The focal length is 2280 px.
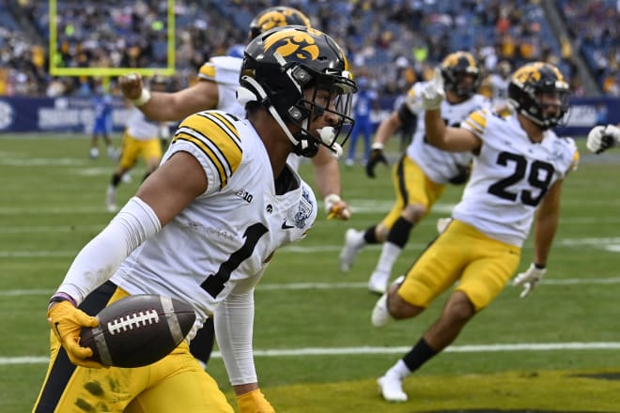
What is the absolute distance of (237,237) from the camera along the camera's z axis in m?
6.91

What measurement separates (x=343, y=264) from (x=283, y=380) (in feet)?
23.4

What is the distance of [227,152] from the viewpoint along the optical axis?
21.5 feet

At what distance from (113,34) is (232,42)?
139 inches

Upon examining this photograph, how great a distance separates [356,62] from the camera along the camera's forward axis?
67875 millimetres

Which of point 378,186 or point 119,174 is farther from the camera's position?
point 378,186

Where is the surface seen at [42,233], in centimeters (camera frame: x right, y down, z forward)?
(-279, 28, 2384)

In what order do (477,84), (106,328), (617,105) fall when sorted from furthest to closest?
(617,105), (477,84), (106,328)

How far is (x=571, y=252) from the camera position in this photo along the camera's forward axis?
873 inches

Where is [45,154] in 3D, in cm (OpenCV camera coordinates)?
(-543, -107, 4691)

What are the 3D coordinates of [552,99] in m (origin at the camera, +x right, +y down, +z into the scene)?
(1.33, -0.58, 12.48)

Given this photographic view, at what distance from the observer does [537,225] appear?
42.9ft

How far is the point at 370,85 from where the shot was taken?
56.6m

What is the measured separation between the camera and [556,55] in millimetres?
72250

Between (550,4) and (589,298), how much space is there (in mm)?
58709

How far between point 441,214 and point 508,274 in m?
15.6

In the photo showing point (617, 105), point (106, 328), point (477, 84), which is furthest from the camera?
point (617, 105)

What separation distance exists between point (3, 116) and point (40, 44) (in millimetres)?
9592

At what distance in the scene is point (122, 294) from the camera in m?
6.85

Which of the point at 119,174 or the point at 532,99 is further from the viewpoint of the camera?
the point at 119,174

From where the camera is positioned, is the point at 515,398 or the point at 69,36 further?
the point at 69,36

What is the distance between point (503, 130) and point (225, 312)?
4.87 meters

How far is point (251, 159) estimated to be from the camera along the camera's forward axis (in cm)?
677
